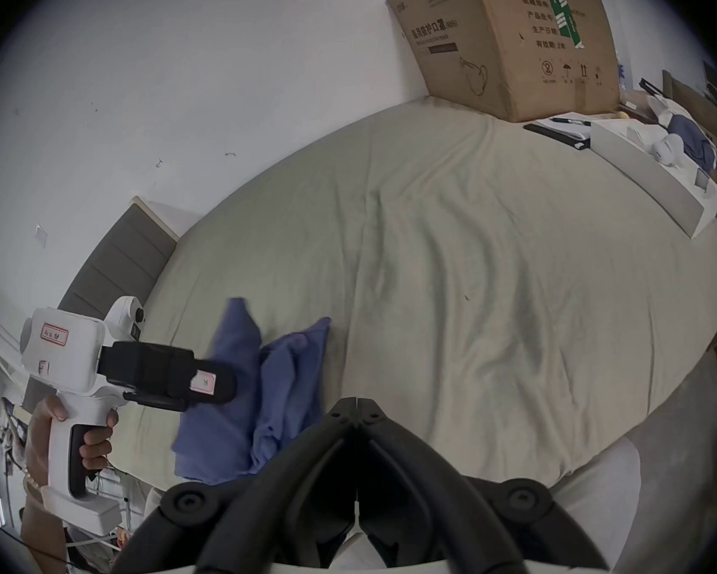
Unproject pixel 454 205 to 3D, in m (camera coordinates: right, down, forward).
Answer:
(0.139, -0.119, 0.322)

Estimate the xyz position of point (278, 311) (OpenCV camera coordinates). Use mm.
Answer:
(-117, 35, 338)

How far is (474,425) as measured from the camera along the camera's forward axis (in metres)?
0.16

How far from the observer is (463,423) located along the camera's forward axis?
16.8cm

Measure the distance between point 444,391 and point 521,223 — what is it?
0.23m

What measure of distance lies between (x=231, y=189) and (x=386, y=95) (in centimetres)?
84.6

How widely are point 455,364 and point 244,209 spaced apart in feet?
2.55

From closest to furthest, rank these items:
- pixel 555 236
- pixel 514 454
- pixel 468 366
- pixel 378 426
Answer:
pixel 378 426, pixel 514 454, pixel 468 366, pixel 555 236

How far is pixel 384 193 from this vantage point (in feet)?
1.34

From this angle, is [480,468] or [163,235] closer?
[480,468]

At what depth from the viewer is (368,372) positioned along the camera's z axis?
9.07 inches

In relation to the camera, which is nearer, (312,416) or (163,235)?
(312,416)

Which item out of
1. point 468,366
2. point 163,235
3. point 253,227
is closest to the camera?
point 468,366

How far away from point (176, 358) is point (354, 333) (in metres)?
0.18

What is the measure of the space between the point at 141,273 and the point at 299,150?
922mm

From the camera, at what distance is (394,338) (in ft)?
0.79

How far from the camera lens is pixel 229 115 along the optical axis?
2.581 feet

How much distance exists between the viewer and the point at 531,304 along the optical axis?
200 mm

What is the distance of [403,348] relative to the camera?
23.0 cm

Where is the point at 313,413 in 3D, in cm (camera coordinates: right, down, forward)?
(-4.3, 11.9, 20.6)

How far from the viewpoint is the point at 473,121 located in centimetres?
48.9

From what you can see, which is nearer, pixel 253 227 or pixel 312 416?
pixel 312 416

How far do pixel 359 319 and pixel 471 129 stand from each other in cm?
52.9
